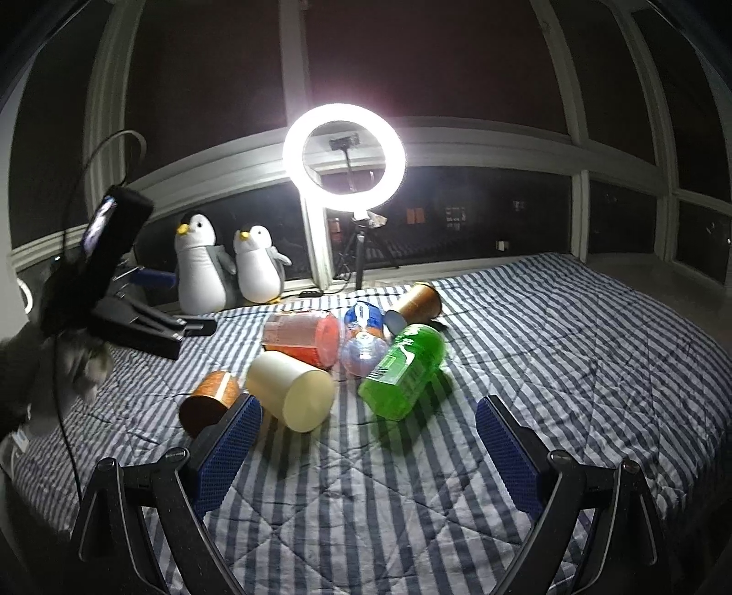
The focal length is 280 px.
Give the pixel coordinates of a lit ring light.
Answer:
[344, 156]

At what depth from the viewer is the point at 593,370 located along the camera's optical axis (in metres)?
0.299

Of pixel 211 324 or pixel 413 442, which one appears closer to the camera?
pixel 211 324

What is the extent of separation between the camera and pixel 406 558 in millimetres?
155

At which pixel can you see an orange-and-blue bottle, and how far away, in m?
(364, 339), 0.364 m

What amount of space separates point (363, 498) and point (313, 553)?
69mm

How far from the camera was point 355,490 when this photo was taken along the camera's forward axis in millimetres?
221

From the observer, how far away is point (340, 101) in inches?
23.39

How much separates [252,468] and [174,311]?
2.415 ft

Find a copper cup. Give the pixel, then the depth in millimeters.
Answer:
(208, 403), 269 millimeters

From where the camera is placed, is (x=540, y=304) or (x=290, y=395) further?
(x=540, y=304)

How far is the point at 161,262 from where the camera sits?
29.56 inches

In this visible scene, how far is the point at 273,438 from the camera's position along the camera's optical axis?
0.286 metres

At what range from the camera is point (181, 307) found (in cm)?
67.3

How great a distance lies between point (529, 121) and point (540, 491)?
3.258ft

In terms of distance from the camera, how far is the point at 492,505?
0.183 meters

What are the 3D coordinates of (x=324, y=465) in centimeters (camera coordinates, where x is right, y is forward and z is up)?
(-4.3, 25.1, -14.7)

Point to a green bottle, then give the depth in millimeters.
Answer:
(403, 371), 293 millimeters

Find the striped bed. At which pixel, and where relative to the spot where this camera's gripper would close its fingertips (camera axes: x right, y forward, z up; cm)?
(549, 366), offset (25.6, 20.4, -3.4)

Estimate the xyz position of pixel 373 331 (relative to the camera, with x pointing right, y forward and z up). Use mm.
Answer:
(9, 377, -20)

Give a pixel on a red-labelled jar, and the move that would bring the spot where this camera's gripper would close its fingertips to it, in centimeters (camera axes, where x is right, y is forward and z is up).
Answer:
(304,337), offset (-8.5, 24.5, 0.9)

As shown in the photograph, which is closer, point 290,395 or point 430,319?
point 290,395

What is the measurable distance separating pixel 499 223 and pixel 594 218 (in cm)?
44.8
